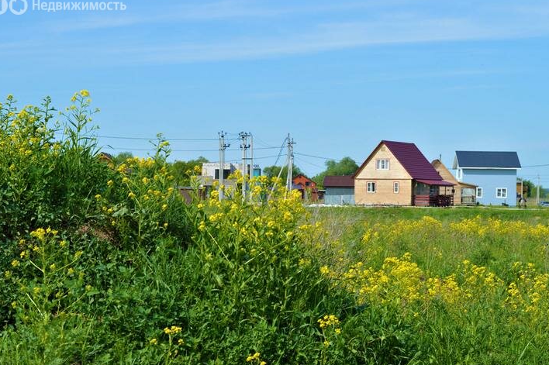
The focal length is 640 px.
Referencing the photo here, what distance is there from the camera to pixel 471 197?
65.9 meters

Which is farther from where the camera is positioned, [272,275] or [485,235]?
[485,235]

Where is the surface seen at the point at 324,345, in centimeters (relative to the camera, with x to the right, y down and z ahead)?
(37, 120, 471)

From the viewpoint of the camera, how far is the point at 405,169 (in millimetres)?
56658

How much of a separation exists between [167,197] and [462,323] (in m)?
3.03

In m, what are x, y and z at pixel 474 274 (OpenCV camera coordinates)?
(2.74, 1.26, 8.74)

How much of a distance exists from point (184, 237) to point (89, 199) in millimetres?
934

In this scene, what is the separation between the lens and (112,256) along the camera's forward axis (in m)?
5.57

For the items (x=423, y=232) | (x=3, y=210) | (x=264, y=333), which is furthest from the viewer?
(x=423, y=232)

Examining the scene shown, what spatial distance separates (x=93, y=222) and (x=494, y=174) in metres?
70.5

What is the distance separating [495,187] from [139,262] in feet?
230

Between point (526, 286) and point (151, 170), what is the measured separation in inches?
203

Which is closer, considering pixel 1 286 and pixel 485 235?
pixel 1 286

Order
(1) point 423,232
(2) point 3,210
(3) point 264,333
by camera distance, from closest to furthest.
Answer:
1. (3) point 264,333
2. (2) point 3,210
3. (1) point 423,232

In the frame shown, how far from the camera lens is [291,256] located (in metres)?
4.99

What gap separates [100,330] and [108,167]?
1.97 m

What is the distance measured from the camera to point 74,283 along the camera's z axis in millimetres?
4944

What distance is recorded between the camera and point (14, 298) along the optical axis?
5.22m

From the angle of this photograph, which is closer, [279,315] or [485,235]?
[279,315]

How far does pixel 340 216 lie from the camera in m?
12.7

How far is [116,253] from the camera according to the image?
5612 mm

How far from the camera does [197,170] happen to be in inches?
224

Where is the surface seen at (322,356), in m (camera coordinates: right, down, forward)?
(0.36, 1.29, 4.75)
